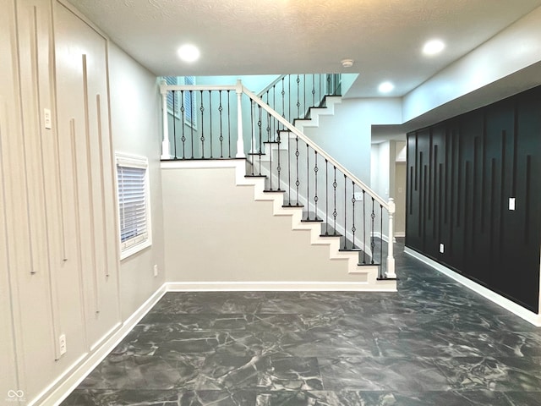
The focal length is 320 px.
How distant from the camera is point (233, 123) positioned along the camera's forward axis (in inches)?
255

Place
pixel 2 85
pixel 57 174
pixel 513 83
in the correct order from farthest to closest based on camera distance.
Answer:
pixel 513 83
pixel 57 174
pixel 2 85

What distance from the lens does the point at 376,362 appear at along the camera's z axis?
256 cm

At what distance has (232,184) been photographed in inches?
167

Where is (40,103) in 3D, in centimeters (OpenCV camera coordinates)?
(-143, -62, 202)

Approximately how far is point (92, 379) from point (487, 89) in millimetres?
4359

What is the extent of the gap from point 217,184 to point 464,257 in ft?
11.5

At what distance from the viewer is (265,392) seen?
2.20 meters

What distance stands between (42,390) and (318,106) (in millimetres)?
5058

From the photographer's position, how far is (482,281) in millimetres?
4074

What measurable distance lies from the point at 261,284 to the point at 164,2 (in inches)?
129

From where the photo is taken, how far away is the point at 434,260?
529 cm

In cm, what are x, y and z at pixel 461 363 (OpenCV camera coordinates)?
(148, 125, 253)

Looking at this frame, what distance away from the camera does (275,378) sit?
235 centimetres

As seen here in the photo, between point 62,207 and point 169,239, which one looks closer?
point 62,207

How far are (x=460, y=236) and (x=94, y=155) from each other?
4620 millimetres

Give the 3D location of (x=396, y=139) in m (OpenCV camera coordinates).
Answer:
(2.93, -1.46, 7.54)

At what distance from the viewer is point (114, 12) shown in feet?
8.03

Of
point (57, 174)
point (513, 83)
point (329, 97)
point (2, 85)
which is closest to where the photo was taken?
point (2, 85)

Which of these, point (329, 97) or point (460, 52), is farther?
point (329, 97)

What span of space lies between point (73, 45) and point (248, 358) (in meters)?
2.73

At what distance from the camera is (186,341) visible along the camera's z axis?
2922 mm
